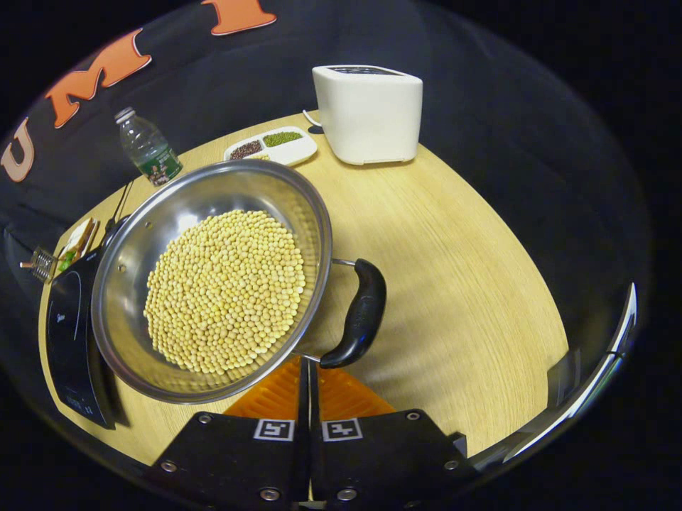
Operator: How far away from the viewer does the steel pot near (205,188) sit?
Robot: 21.6 cm
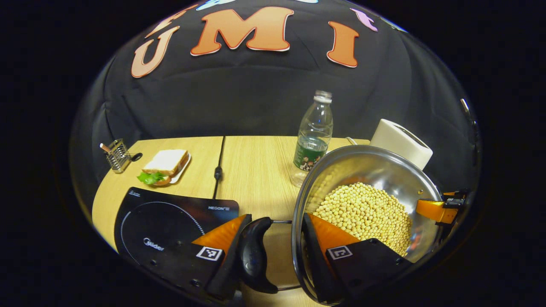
Operator: How far away from the viewer does the steel pot near (362,168) sit?
Robot: 20.0 cm
